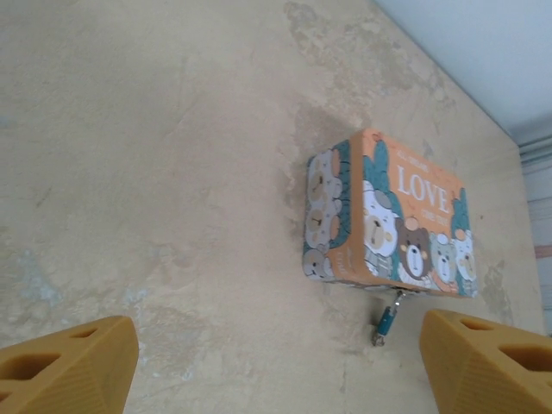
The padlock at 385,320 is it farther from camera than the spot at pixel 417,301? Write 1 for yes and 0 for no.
0

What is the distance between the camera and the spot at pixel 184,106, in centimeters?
Roughly 27.1 centimeters from the viewpoint.

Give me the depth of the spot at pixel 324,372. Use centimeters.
29.2 centimeters, roughly.

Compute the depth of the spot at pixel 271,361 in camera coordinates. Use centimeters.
26.3 centimeters, roughly.

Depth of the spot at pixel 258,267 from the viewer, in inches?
About 10.9 inches from the camera.

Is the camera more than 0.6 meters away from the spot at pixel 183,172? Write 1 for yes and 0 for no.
0

